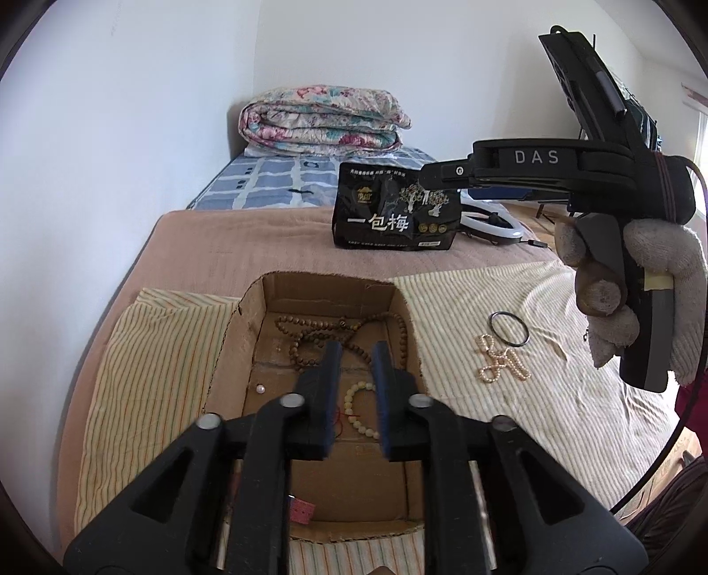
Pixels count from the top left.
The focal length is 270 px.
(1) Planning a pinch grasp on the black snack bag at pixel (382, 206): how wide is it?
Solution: Side to side, the width of the black snack bag at pixel (382, 206) is about 5.8 in.
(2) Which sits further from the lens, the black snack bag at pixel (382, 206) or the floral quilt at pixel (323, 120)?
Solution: From the camera's viewpoint, the farther of the floral quilt at pixel (323, 120) and the black snack bag at pixel (382, 206) is the floral quilt.
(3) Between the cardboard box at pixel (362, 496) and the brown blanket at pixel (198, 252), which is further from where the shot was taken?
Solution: Of the two, the brown blanket at pixel (198, 252) and the cardboard box at pixel (362, 496), the farther is the brown blanket.
